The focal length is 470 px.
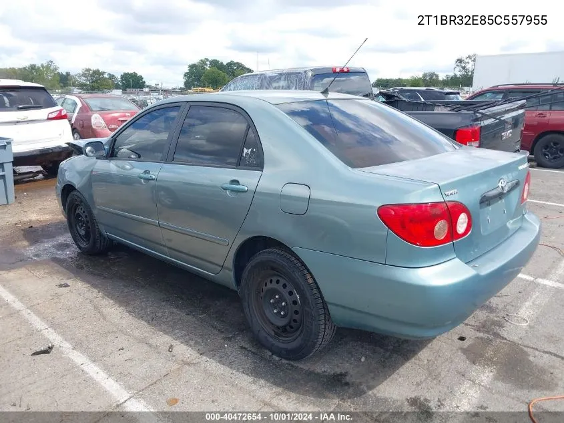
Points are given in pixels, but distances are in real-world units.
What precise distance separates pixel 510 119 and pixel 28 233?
6560 millimetres

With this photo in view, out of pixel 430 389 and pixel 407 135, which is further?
pixel 407 135

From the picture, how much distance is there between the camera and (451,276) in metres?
2.45

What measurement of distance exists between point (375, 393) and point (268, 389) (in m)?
0.62

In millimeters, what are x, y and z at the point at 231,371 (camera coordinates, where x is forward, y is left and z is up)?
(2979, 318, -1001)

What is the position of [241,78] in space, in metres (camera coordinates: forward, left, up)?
(10.05, 0.86, 2.81)

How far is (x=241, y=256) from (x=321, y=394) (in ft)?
3.43

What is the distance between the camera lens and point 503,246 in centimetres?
293

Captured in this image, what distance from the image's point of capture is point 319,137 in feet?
9.59

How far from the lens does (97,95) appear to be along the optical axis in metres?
11.7

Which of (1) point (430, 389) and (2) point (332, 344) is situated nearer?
(1) point (430, 389)

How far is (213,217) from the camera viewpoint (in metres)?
3.29

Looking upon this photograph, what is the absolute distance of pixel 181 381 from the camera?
2.88 m

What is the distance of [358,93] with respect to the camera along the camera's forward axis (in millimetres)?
9273

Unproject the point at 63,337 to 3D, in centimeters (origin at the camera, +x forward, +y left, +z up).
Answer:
(340, 157, -90)

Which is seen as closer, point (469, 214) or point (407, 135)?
point (469, 214)

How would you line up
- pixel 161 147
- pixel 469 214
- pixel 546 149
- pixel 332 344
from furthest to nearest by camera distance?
pixel 546 149, pixel 161 147, pixel 332 344, pixel 469 214

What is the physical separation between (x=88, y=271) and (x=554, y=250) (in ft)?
15.6

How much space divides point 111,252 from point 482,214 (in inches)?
154

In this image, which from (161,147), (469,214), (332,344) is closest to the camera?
(469,214)

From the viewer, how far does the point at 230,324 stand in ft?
11.7

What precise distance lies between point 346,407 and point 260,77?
25.5ft

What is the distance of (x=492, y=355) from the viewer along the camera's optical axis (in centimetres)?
310
